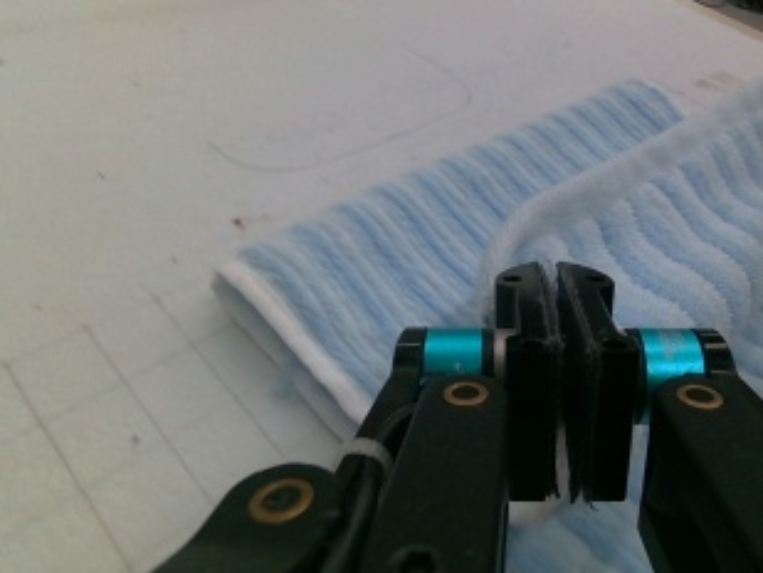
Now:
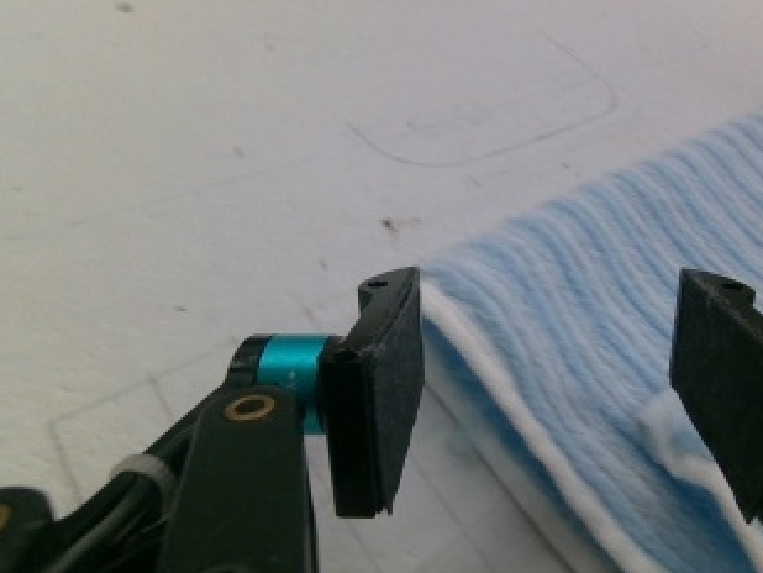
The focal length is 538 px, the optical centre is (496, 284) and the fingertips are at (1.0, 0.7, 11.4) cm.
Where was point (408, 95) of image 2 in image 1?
[269, 112]
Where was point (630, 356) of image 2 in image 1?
[435, 303]
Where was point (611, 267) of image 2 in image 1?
[422, 233]
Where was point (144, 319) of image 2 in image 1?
[1, 319]
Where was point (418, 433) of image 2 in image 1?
[248, 382]
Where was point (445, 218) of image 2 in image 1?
[293, 212]
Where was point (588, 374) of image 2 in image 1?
[391, 318]
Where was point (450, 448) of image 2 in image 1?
[273, 393]
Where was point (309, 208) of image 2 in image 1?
[165, 216]
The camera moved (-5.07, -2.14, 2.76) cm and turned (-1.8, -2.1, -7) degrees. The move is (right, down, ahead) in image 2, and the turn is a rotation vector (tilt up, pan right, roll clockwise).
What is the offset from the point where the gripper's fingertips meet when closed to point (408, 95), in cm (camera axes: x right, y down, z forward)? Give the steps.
In image 1: (269, 112)
Lens distortion: small
With the camera's turn undone = (269, 112) rotated by (1.8, 2.1, 7) degrees = (313, 71)
Shift in x = 313 - 408 = -95 px
Pixels from centre = 313 - 496 = -183 px
Depth = (focal length * move right - pixels from centre * move ahead) / shift = (538 * (-5.07) - (-183) * 2.76) / (-95) = (-2727.66 - (-505.08)) / (-95) = -2222.58 / (-95) = 23.4 cm
Right of the camera = (x - centre x) * depth / focal length = (408 - 496) * 23.4 / 538 = -3.8 cm
Down from the camera = (y - centre y) * depth / focal length = (95 - 284) * 23.4 / 538 = -8.2 cm
From the fingertips = (right, down, depth) - fingertips = (-3.8, -8.2, 23.4) - (1.0, 0.7, 11.4) = (-4.8, -8.9, 12.0) cm
Between the fingers? no
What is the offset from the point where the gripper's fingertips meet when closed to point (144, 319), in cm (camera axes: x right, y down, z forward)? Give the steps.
In image 1: (1, 319)
Lens distortion: small
With the camera's turn undone = (1, 319) rotated by (1.8, 2.1, 7) degrees = (37, 244)
Shift in x = 37 - 144 = -107 px
Pixels from centre = 37 - 496 = -459 px
Depth = (focal length * move right - pixels from centre * move ahead) / shift = (538 * (-5.07) - (-459) * 2.76) / (-107) = (-2727.66 - (-1266.84)) / (-107) = -1460.82 / (-107) = 13.7 cm
Right of the camera = (x - centre x) * depth / focal length = (144 - 496) * 13.7 / 538 = -9.0 cm
Down from the camera = (y - centre y) * depth / focal length = (319 - 284) * 13.7 / 538 = 0.9 cm
From the fingertips = (right, down, depth) - fingertips = (-9.0, 0.9, 13.7) - (1.0, 0.7, 11.4) = (-10.0, 0.2, 2.3) cm
Between the fingers? no
